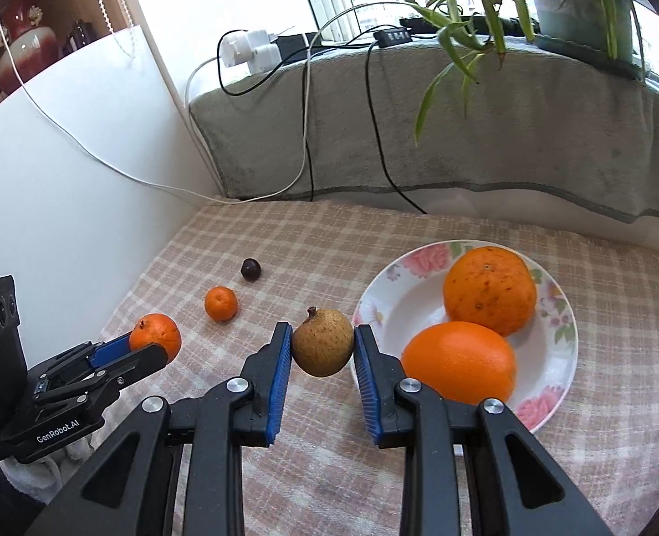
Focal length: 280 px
1. Please compute the straight-line distance between the surface at x=488, y=288 and the surface at x=367, y=181.
237 mm.
2. Of the two, the surface at x=474, y=100 and the surface at x=487, y=424, which one is farther back?
The surface at x=474, y=100.
3. Tell me the distance from the viewpoint to the surface at x=488, y=288.
165 mm.
4. Check which of the surface at x=367, y=181 and the surface at x=468, y=162 is farther from the camera.
The surface at x=367, y=181.
5. Give me the depth of the surface at x=125, y=165.
341 mm.
6. How far away does the surface at x=528, y=265 sit from the point where this was shot?
197 mm.
7. Kindly provide the distance between the surface at x=468, y=162 and the surface at x=487, y=424.
289 mm.
